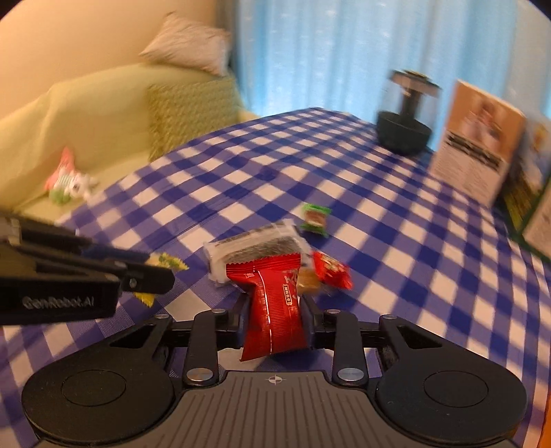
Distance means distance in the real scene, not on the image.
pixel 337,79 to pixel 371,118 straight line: 7.9 inches
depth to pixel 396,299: 7.8 inches
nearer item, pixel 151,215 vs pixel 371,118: pixel 151,215
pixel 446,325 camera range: 7.0 inches
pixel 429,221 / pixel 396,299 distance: 5.7 inches
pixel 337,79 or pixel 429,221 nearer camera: pixel 429,221
